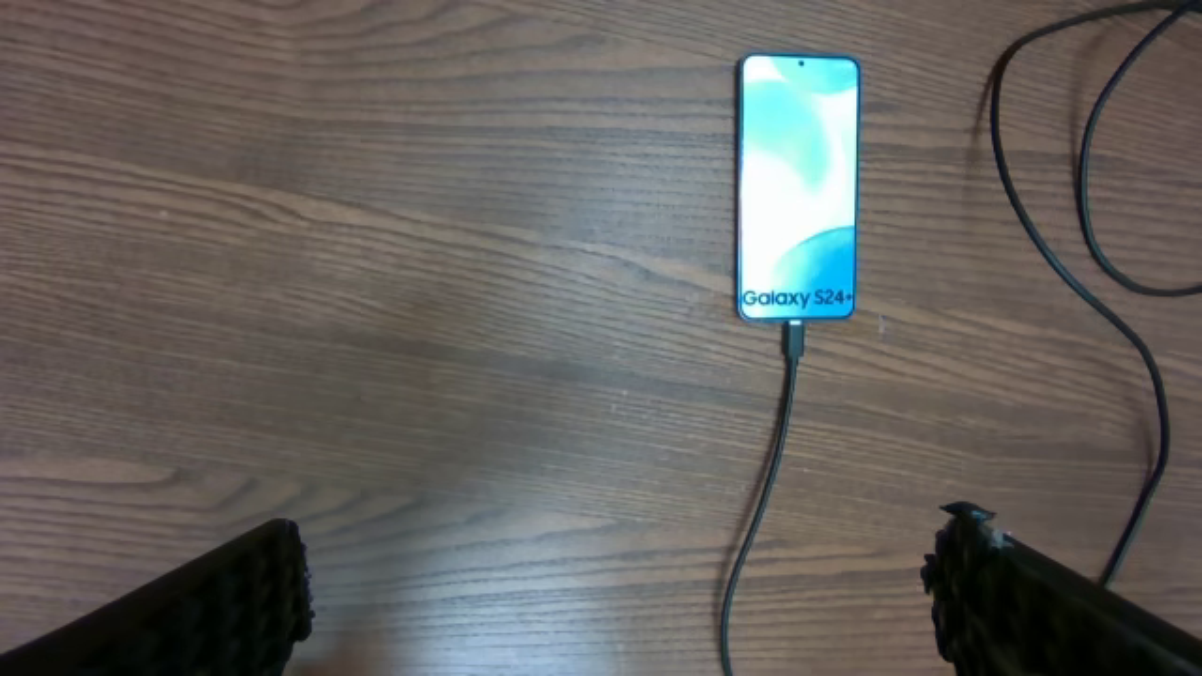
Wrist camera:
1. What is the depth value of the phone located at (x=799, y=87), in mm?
360 millimeters
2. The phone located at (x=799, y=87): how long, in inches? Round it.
6 inches
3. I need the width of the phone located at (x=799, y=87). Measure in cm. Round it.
7 centimeters
